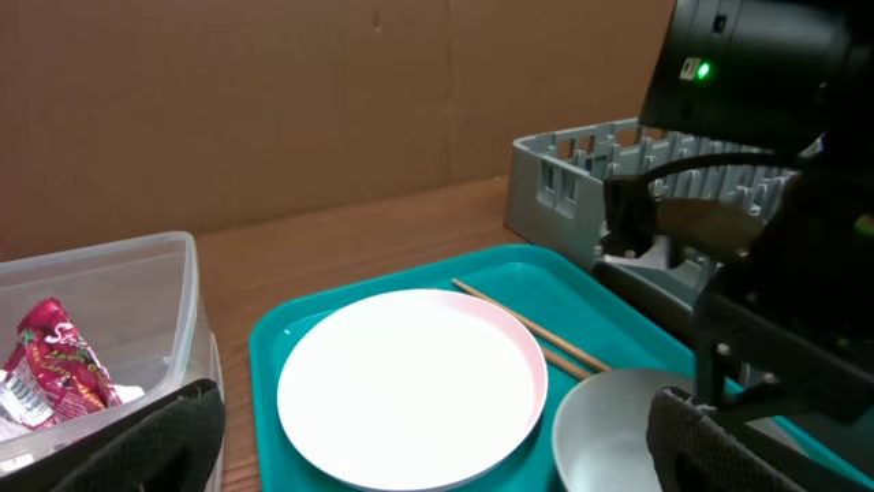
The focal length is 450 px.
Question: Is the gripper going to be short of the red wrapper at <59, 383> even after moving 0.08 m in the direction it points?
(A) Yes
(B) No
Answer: (A) Yes

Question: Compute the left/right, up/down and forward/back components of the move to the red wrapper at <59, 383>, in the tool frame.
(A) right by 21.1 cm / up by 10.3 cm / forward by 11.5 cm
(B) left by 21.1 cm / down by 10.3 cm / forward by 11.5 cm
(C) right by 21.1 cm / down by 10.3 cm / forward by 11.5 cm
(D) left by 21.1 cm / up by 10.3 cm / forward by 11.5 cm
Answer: (B) left by 21.1 cm / down by 10.3 cm / forward by 11.5 cm

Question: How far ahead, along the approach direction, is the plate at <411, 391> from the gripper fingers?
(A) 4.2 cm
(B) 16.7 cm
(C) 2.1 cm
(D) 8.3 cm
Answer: (B) 16.7 cm

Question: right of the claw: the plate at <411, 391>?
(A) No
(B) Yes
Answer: (A) No

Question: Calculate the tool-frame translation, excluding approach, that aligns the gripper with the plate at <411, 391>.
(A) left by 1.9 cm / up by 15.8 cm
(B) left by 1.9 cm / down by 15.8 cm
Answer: (B) left by 1.9 cm / down by 15.8 cm

